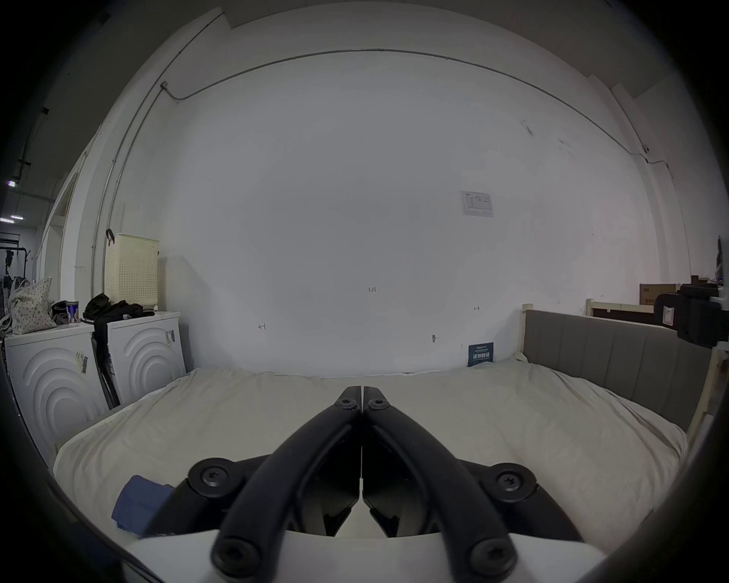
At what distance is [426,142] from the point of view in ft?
3.717

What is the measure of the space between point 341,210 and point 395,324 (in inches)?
27.25

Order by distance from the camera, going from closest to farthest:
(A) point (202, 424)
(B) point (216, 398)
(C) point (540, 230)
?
(A) point (202, 424) → (B) point (216, 398) → (C) point (540, 230)

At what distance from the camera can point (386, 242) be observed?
1.145 metres

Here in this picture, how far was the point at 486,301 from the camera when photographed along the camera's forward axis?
1142mm

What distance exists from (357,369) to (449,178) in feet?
4.105

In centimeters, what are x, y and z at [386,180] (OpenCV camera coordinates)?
(12.4, -65.3, 114.1)

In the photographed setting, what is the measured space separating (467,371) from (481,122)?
68.01 inches

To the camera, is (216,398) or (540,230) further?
(540,230)

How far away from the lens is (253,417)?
622 millimetres

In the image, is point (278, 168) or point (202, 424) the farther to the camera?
point (278, 168)

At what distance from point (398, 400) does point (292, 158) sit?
145.4 cm

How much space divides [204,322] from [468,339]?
165.8 centimetres

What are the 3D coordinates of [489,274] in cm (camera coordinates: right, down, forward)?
(74.1, -10.4, 114.1)

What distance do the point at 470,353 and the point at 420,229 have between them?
779mm

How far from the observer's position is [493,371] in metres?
0.959

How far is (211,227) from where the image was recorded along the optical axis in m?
1.153

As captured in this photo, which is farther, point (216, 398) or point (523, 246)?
point (523, 246)

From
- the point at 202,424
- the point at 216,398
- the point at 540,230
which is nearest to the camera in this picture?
the point at 202,424

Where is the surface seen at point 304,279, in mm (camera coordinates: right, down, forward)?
(-332, -74, 1152)

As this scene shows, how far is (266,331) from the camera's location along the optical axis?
1.155 meters

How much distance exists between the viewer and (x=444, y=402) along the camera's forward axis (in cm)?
74.0

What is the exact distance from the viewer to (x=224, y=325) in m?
1.158
